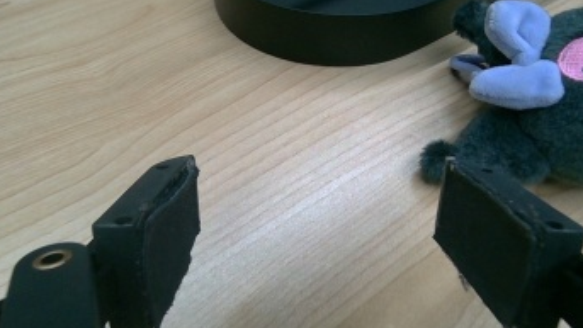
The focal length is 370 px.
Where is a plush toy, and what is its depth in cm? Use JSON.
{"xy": [570, 116], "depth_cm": 12.7}
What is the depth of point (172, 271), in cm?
8.2
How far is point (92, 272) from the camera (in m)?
0.063
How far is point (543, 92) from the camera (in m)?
0.129
